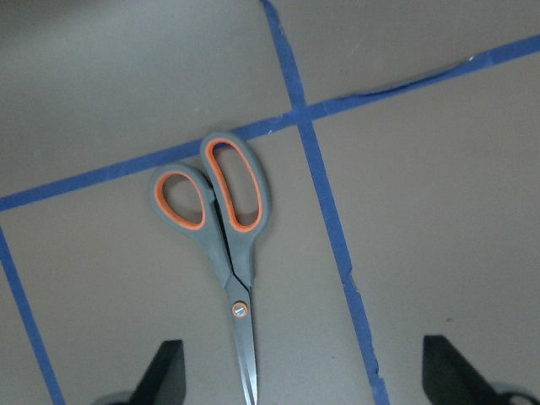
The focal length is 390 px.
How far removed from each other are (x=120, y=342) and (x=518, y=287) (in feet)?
0.909

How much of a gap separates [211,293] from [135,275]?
0.056m

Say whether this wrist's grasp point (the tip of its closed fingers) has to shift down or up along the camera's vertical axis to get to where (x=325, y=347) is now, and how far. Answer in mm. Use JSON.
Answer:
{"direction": "down", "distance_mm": 42}

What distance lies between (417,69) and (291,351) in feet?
0.668

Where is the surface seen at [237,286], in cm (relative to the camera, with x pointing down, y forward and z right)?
(5.6, 26.8, -2.3)

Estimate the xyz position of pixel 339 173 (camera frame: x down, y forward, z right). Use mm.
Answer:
(-20, 254, 44)

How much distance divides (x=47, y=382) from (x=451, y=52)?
368 millimetres

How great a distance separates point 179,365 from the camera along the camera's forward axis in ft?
0.452

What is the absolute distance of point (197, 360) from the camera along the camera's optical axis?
0.929 ft

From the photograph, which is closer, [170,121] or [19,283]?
[170,121]

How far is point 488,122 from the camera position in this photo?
241 millimetres

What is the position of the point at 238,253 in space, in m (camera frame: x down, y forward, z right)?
(0.033, 0.263, -0.022)

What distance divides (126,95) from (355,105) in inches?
5.98

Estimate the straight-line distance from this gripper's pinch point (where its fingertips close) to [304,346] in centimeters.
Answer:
12.0

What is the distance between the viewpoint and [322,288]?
0.266 metres

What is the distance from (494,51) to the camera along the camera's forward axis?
235 mm

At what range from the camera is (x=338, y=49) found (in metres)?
0.244

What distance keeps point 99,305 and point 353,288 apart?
18.3cm

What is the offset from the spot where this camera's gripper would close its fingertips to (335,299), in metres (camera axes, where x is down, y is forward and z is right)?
(0.007, 0.106, 0.031)

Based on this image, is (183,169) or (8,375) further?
(8,375)

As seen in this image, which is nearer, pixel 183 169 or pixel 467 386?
pixel 467 386

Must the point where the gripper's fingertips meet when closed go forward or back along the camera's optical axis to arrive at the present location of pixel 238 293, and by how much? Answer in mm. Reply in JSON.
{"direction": "forward", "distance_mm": 108}

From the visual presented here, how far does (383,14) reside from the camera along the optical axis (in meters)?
0.239

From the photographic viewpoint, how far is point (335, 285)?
0.265 metres

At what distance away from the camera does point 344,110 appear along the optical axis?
24.9 centimetres

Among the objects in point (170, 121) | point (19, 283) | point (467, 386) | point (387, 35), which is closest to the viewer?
point (467, 386)

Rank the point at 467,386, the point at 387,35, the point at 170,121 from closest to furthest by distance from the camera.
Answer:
the point at 467,386 < the point at 387,35 < the point at 170,121
